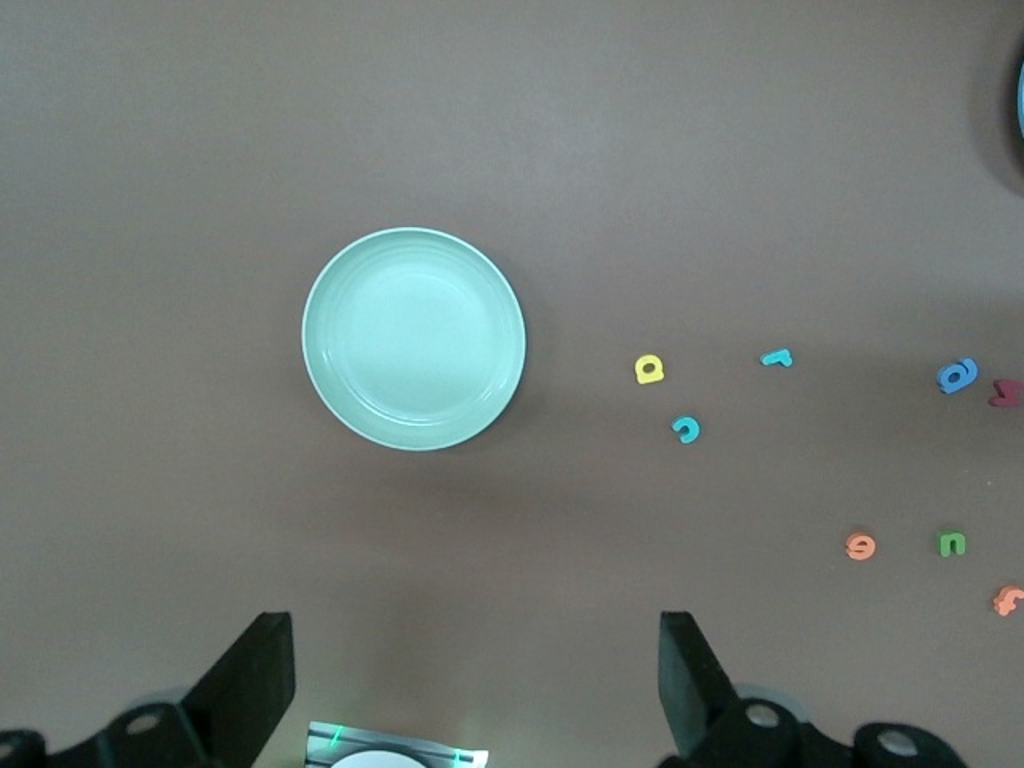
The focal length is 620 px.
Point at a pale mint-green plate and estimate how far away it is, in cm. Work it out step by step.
Pixel: (413, 332)
Endpoints: (414, 228), (414, 450)
Apparent size = 450 − 228 = 222 px
True size ≈ 19.9 cm
Depth = focal length × true size / apparent size = 620 × 19.9 / 222 = 55.6 cm
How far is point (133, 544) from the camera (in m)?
0.627
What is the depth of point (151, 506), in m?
0.617
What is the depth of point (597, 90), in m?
0.520
